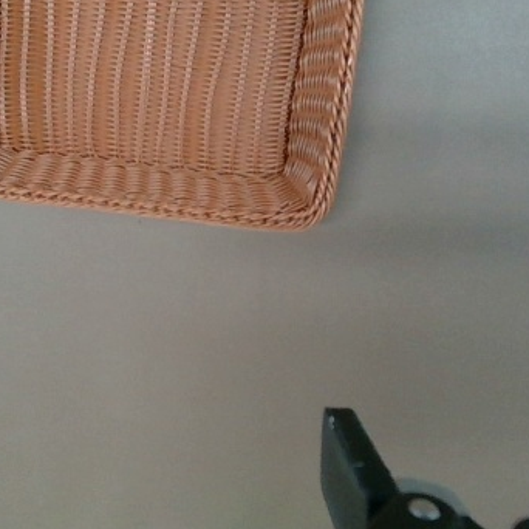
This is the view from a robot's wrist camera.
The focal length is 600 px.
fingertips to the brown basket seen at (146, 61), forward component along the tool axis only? The brown basket seen at (146, 61): 39.6 cm.
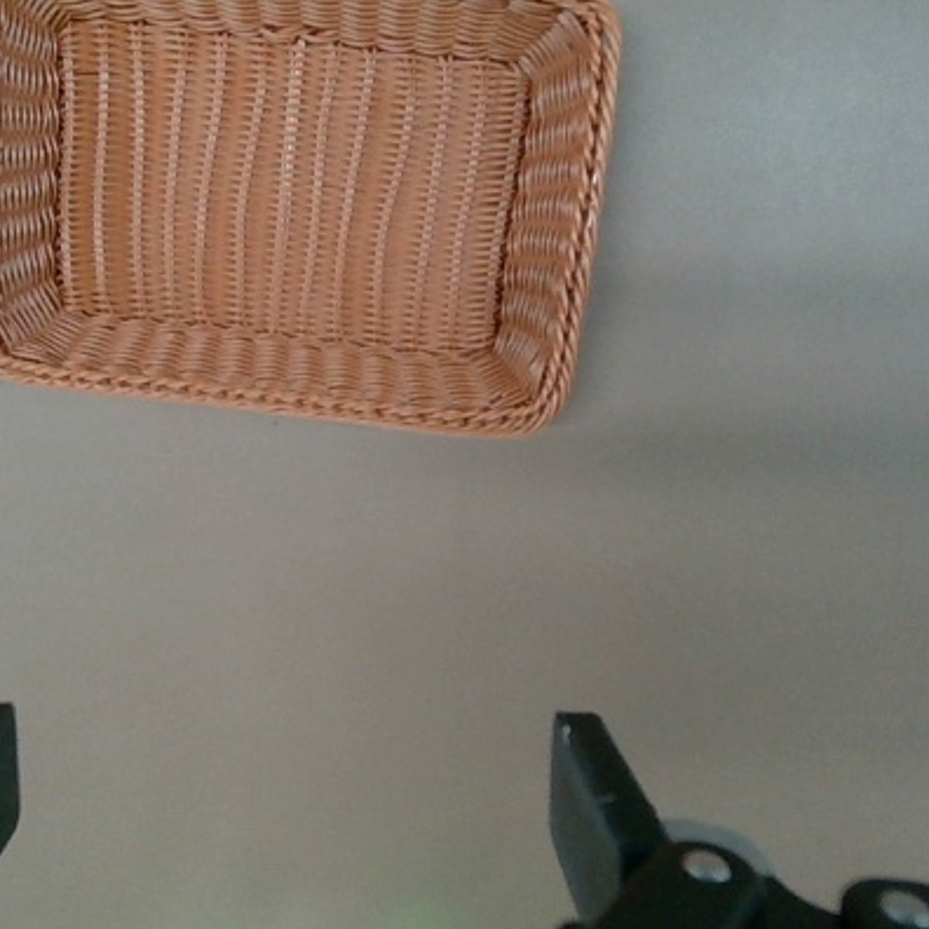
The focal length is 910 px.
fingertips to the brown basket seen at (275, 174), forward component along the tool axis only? The brown basket seen at (275, 174): 39.4 cm.
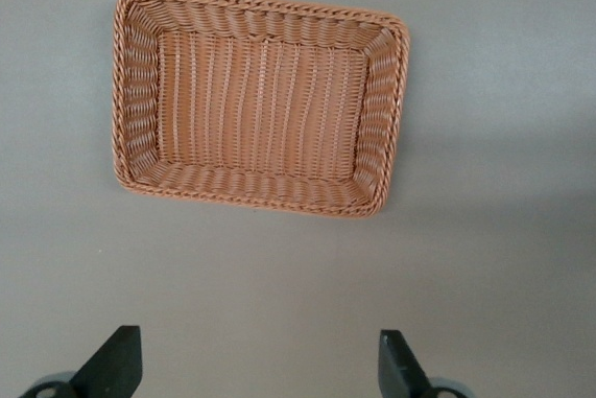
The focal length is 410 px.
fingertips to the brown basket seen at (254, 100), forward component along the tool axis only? The brown basket seen at (254, 100): 38.9 cm.
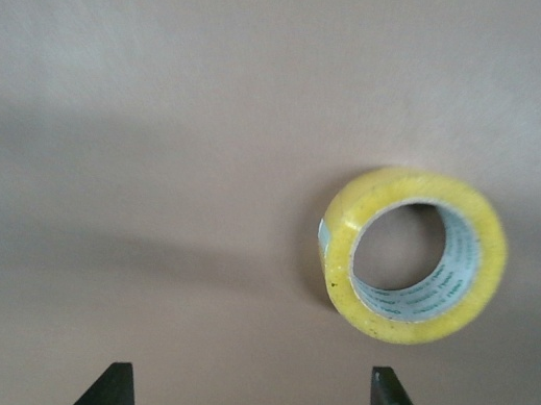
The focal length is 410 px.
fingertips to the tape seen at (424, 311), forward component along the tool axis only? The tape seen at (424, 311): 9.9 cm.
